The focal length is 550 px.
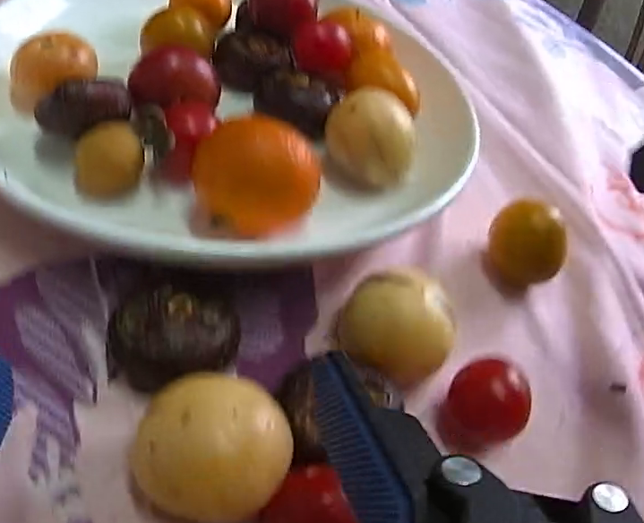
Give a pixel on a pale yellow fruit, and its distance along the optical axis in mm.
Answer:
[212,447], 129 mm

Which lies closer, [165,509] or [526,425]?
[165,509]

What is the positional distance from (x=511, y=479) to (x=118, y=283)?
6.26 inches

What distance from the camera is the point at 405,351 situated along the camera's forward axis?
0.581ft

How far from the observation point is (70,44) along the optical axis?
22.3 centimetres

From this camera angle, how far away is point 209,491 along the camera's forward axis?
127 mm

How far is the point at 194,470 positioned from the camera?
0.126 m

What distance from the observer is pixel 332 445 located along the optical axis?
4.27 inches

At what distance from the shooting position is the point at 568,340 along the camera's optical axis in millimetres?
226

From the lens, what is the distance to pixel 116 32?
288 millimetres

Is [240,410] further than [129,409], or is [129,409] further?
[129,409]

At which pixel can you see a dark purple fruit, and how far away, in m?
(175, 335), 0.162 m

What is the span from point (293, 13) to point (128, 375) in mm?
200

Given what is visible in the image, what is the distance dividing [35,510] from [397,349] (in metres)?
0.121

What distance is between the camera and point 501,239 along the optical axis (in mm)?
234

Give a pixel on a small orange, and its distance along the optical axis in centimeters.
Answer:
(526,241), 22.4 centimeters

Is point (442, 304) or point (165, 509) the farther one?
point (442, 304)

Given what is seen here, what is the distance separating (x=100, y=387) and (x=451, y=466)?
0.402 ft

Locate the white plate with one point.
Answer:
(9, 172)

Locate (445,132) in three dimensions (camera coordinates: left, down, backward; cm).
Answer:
(-6.3, -6.1, -26.3)

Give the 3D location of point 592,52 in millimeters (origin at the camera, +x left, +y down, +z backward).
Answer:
(-264, -179, -443)
